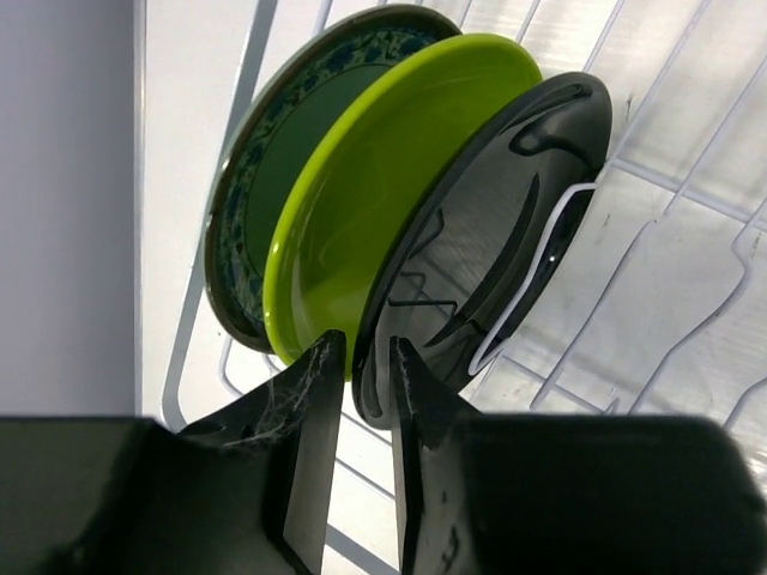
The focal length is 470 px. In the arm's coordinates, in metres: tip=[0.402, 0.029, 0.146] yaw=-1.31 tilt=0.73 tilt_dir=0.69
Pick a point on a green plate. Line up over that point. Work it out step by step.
Green plate: pixel (379, 158)
Where the gripper would land: (364, 344)
Gap right in the image ≈ 0.001 m
Gap up in the image ≈ 0.058 m
Image right, in the arm's axes = (cos(yaw), sin(yaw)) = (cos(-1.31), sin(-1.31)) = (0.258, -0.966)
Image up, in the arm's axes = (-sin(yaw), cos(yaw)) = (0.966, 0.258)
Move = gap right × image right + gap up × image up = 0.001 × (0.258, -0.966) + 0.058 × (0.966, 0.258) = (0.056, 0.014) m
Target = tip + move = (0.402, 0.029) + (0.056, 0.014) = (0.458, 0.043) m
Length of the move = √(0.056² + 0.014²) = 0.058 m
Already lined up (within 0.02 m)? 0.058 ≥ 0.02, so no
